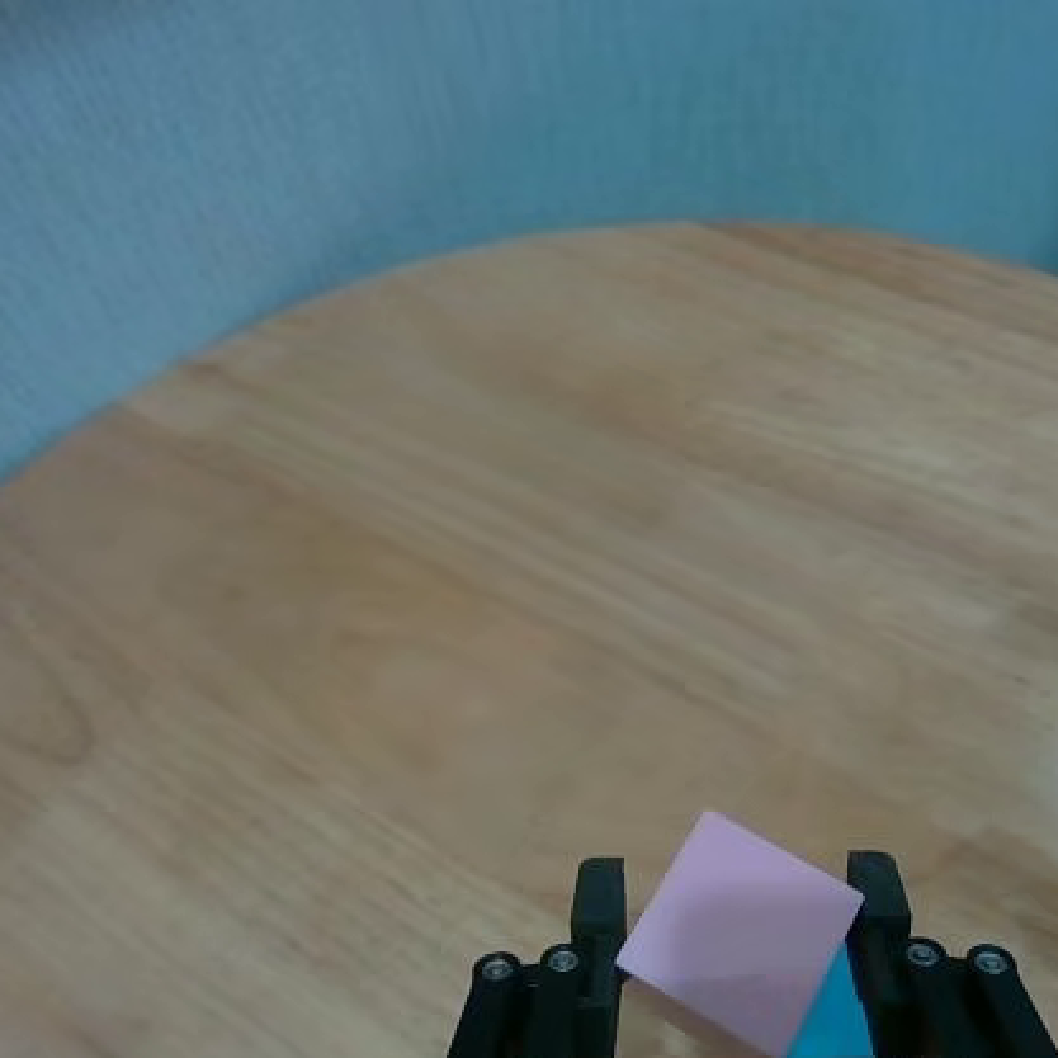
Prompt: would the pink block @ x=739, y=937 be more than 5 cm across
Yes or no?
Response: No.

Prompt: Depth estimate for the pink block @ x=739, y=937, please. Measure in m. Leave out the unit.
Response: 0.158

